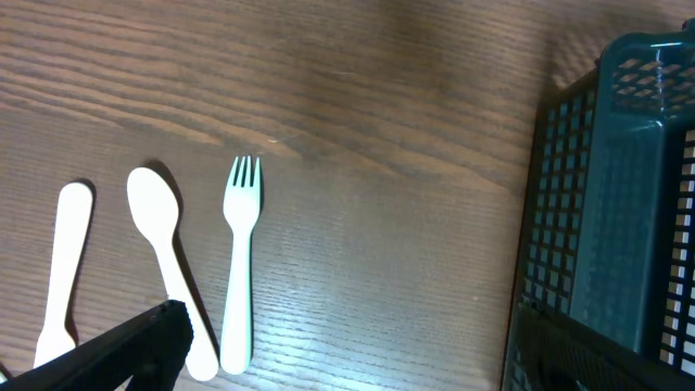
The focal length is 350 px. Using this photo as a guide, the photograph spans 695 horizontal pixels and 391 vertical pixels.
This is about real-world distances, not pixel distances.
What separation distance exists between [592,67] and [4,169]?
0.452m

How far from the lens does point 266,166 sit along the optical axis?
0.265 metres

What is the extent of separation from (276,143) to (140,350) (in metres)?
0.203

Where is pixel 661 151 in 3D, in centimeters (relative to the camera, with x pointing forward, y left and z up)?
(26.8, -23.9, 3.4)

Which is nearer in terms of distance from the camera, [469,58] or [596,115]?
[596,115]

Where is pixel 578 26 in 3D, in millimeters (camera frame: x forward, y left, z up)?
(273, -179, 133)

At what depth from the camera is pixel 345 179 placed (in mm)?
266

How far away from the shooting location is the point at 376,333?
0.266m

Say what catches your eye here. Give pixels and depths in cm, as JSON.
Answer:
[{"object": "dark green basket", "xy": [619, 196], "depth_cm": 26.8}, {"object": "flat white handle", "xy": [60, 273], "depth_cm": 25.6}, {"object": "white fork", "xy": [240, 261], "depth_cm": 26.0}, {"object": "white spoon", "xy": [164, 255], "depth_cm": 25.7}]

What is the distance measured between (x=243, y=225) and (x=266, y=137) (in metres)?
0.067

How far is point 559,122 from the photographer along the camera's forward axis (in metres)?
0.233

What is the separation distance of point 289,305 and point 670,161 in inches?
12.07

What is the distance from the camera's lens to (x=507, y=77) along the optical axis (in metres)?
0.271

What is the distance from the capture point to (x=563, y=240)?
0.208m

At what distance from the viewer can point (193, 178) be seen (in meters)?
0.263

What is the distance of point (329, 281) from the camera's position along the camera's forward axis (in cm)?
26.6

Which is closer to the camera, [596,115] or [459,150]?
[596,115]

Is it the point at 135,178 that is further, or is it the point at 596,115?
the point at 135,178
